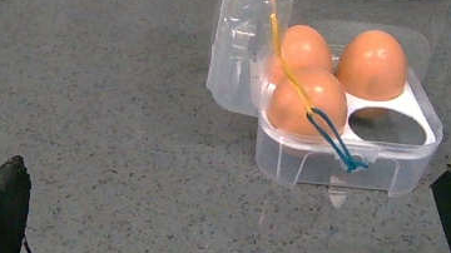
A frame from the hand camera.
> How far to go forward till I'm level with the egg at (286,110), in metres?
0.150
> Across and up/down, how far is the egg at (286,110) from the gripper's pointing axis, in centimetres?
4.6 to the right; 8.7 down
